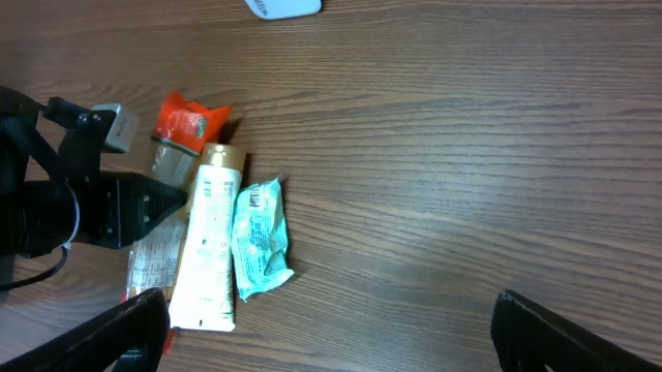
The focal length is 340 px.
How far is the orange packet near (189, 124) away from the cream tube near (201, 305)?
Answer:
20.6 cm
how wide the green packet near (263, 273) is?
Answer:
5.7 cm
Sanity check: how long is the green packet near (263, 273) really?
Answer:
11.3 cm
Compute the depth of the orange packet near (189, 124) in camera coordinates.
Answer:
38.5 cm
